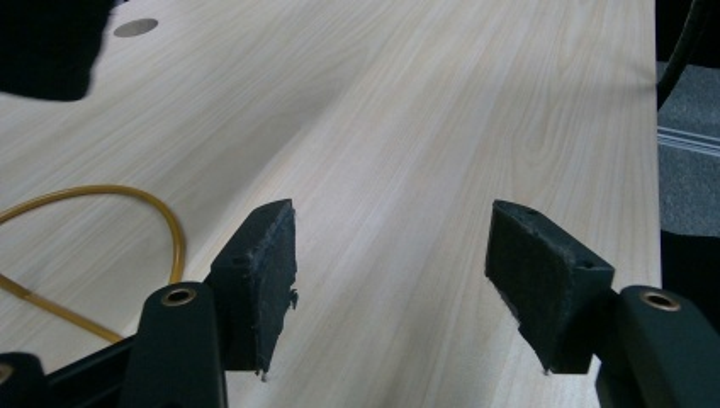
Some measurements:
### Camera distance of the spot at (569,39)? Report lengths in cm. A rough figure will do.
Roughly 34 centimeters.

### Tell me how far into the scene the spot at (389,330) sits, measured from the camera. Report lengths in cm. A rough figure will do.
I'd say 17 centimeters.

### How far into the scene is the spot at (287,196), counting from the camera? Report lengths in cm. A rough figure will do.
Depth: 23 centimeters.

